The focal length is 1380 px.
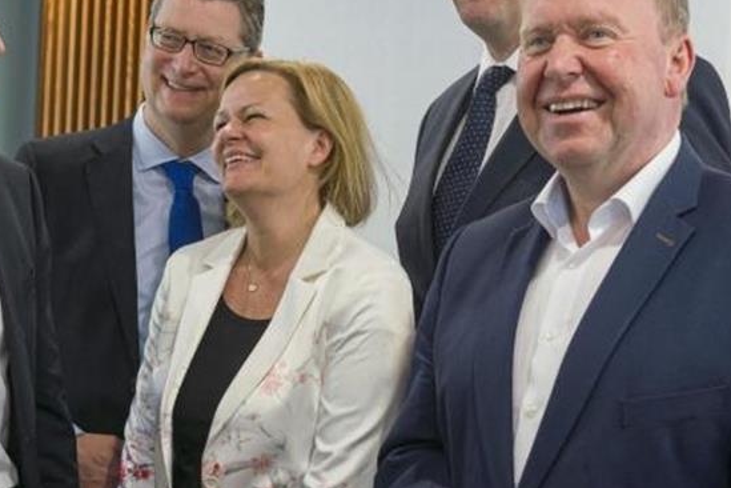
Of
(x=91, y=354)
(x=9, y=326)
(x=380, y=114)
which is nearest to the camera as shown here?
(x=9, y=326)

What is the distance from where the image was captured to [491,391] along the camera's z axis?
1928mm

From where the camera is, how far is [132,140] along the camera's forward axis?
3.06 m

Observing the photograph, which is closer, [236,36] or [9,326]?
[9,326]

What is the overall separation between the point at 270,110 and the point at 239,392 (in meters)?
0.57

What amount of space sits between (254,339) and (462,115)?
67 centimetres

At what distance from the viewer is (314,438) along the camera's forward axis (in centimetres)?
247

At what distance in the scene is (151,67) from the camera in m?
3.07

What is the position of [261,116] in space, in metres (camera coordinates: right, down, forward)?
(-0.20, -0.25, 2.73)

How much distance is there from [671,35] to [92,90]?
5.98 m

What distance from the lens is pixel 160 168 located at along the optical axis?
10.0 ft

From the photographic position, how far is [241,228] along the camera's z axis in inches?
112

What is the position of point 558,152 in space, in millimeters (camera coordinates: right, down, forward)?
(267, -126, 1942)

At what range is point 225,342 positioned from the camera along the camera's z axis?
2626 mm

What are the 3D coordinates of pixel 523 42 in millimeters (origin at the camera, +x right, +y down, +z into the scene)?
(227, -290, 2022)

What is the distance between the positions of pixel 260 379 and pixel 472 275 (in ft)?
1.88

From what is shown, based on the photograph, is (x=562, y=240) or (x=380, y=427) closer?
(x=562, y=240)

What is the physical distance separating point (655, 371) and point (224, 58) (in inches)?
61.6

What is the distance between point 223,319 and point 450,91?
73 centimetres

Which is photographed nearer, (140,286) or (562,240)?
(562,240)

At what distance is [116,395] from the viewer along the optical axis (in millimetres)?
2975

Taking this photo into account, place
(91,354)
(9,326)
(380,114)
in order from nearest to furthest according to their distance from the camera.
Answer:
(9,326), (91,354), (380,114)

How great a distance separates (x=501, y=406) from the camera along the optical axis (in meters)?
1.91
